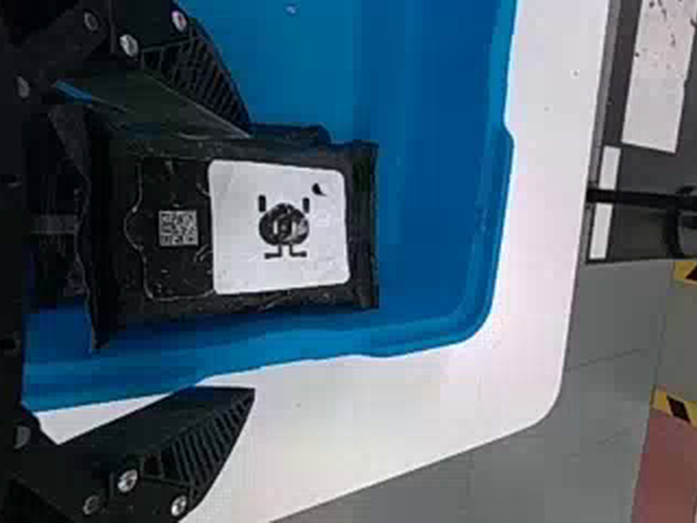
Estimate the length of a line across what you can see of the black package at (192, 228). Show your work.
Real span ≈ 12.4 cm
Edge pixels: (83, 230), (373, 225)
Span in the image = √((373 - 83)² + (230 - 225)²) = 290 px
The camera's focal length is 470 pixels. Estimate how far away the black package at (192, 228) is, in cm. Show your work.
Distance from the camera = focal length × real span / span in the image = 470 × 12.4 / 290 = 20.1 cm
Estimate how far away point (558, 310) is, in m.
0.44
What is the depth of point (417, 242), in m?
0.30
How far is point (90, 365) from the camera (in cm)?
17.3
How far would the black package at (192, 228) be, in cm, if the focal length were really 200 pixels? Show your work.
Distance from the camera = focal length × real span / span in the image = 200 × 12.4 / 290 = 8.6 cm
